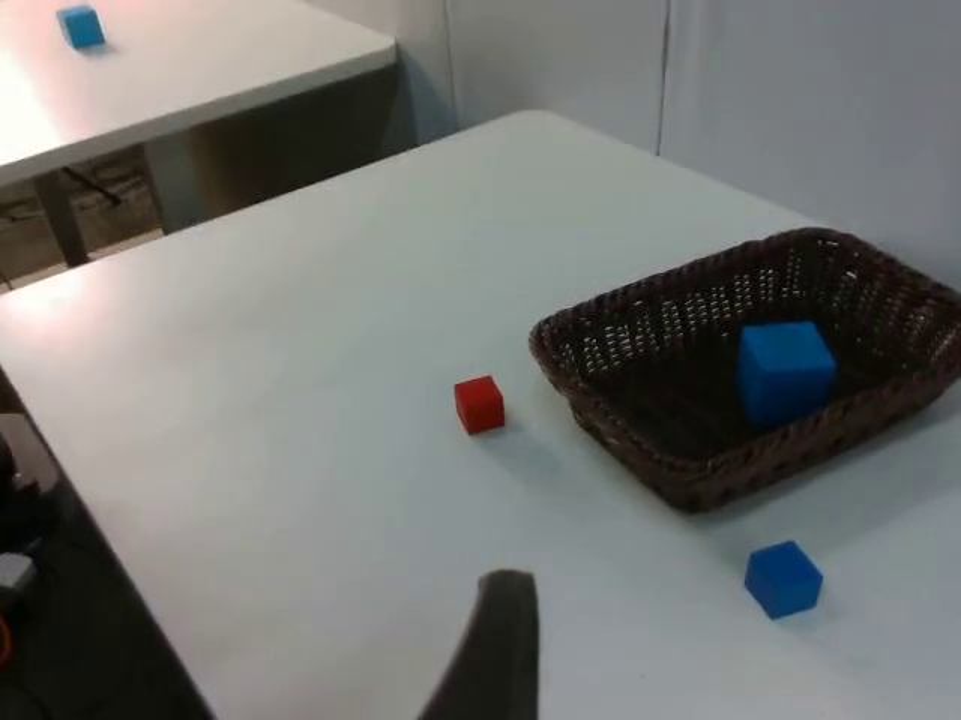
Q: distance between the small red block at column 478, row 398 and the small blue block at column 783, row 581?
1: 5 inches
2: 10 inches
2
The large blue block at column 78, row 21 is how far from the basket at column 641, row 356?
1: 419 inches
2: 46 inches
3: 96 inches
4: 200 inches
2
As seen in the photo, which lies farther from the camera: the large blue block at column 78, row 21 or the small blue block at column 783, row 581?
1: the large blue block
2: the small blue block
1
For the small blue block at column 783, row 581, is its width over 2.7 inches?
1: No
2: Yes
1
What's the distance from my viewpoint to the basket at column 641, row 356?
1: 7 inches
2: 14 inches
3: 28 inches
3
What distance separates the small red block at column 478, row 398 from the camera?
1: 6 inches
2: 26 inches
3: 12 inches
2
